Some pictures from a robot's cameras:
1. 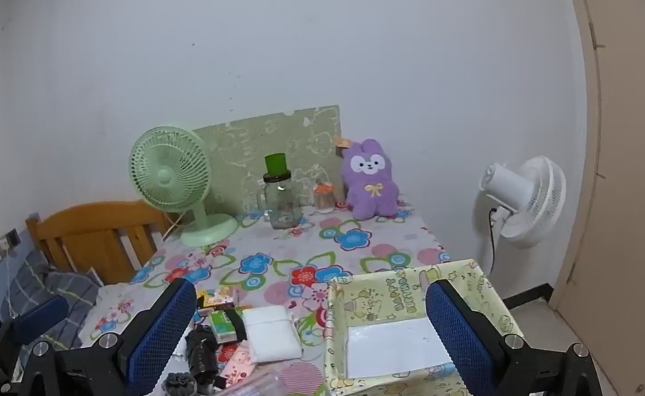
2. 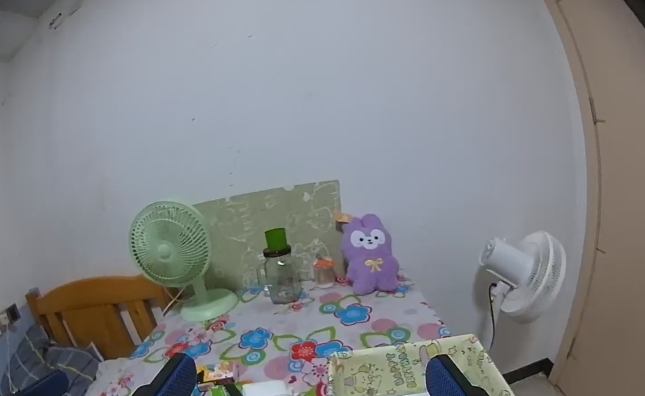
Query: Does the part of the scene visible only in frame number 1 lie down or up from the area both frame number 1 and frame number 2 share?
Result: Down
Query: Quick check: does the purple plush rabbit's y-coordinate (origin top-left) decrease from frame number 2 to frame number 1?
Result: Yes
